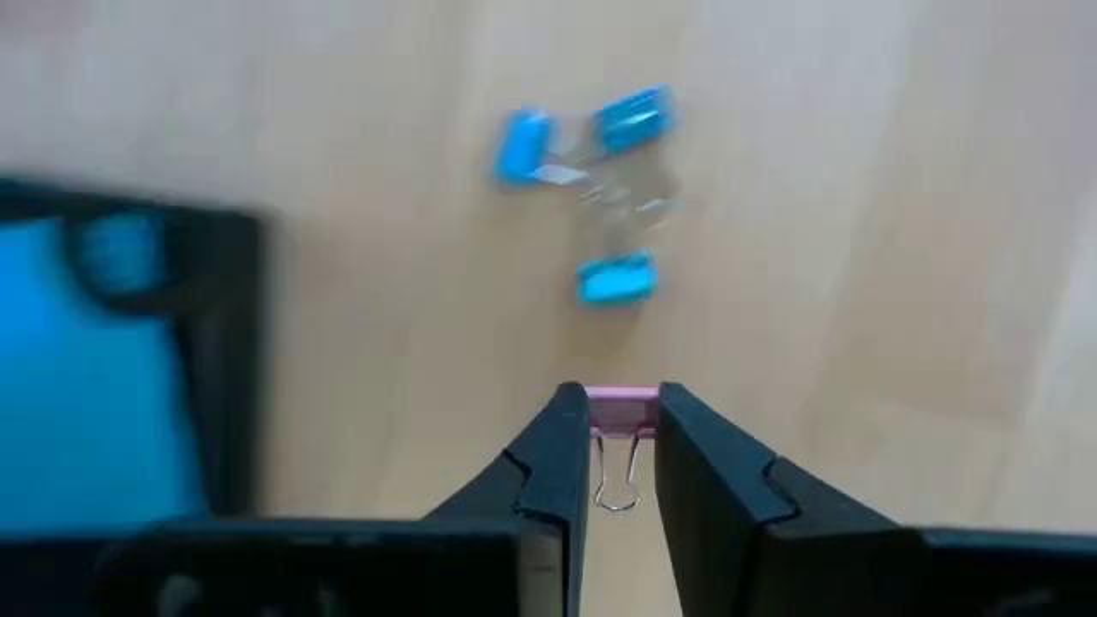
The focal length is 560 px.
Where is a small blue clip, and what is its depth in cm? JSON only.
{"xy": [532, 125], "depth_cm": 11.8}
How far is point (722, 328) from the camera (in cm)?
12.5
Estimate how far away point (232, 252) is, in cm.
11.8
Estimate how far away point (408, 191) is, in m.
0.123
